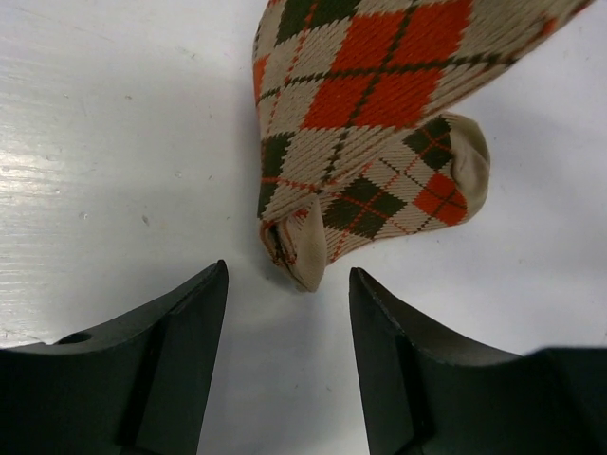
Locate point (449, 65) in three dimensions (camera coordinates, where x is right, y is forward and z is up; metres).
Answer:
(0.032, 0.081, 0.036)

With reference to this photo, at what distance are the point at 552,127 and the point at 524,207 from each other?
9.5 centimetres

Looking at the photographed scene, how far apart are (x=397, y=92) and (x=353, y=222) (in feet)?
0.381

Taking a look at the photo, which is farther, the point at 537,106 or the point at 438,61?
the point at 537,106

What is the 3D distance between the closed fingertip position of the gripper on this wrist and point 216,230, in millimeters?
42

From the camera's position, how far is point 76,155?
14.0 cm

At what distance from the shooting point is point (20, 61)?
0.435 feet

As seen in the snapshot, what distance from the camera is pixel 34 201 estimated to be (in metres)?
0.133

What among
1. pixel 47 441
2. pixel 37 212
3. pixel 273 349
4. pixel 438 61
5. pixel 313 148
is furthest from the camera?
pixel 273 349

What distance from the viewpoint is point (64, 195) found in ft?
0.452

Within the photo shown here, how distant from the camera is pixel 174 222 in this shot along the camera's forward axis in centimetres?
15.9

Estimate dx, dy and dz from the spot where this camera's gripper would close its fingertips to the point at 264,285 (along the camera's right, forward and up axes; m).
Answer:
(-0.012, 0.030, -0.009)

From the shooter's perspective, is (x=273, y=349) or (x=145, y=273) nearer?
(x=145, y=273)

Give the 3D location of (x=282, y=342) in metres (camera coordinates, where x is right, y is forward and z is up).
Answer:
(-0.010, 0.183, -0.056)

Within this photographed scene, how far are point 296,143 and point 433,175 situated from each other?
142 mm

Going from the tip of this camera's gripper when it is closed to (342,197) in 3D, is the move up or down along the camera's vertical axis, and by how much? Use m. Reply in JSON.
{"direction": "up", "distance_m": 0.035}

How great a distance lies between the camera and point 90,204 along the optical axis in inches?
5.60

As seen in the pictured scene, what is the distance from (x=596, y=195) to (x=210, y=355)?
43.2 cm

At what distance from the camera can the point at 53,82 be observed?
0.137 m

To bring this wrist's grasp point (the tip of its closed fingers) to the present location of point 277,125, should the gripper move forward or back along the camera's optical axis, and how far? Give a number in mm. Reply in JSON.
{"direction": "back", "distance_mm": 30}

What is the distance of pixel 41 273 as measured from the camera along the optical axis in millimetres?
133

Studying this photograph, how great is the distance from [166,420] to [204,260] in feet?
0.282

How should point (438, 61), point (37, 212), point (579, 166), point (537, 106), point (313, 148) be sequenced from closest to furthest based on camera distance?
point (438, 61)
point (313, 148)
point (37, 212)
point (537, 106)
point (579, 166)

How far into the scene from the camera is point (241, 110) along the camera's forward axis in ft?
0.580

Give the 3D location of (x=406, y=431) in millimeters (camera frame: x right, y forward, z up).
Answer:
(20, 72, -39)

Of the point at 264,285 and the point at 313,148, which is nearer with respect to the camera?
the point at 313,148

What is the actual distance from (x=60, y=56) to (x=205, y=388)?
0.133 meters
